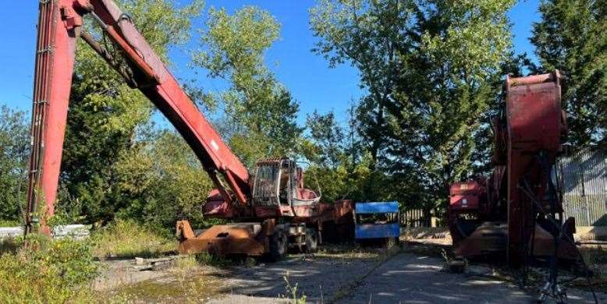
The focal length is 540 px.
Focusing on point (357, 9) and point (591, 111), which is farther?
point (357, 9)

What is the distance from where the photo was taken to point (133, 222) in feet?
80.6

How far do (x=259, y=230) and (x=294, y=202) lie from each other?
7.68 ft

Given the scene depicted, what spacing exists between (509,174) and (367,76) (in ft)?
74.6

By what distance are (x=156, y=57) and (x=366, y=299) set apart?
7173mm

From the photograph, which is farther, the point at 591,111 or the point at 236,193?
the point at 591,111

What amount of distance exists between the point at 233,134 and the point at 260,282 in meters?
28.7

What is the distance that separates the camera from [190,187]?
2459 cm

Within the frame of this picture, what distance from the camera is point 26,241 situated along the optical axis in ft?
21.9

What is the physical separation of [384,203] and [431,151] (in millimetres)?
6590

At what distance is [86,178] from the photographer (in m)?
26.0

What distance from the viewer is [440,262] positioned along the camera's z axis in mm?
13609

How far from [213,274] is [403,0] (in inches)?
897

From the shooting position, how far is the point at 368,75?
3153 centimetres

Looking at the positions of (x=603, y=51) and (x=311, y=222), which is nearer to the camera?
(x=311, y=222)

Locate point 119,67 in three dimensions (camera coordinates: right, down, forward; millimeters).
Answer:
(-3847, -1772, 11352)

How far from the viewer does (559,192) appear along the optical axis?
10.8 meters

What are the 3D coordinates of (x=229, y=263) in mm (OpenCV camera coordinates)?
(-1896, 2859, 13945)

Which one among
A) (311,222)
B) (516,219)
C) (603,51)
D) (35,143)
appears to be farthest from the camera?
(603,51)

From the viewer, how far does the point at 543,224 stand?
11.2 metres

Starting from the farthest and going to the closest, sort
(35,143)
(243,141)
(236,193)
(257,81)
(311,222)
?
(257,81) → (243,141) → (311,222) → (236,193) → (35,143)

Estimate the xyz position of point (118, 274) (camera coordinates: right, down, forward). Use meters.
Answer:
(-3.91, 2.60, 11.49)

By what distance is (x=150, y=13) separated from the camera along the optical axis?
29.4m
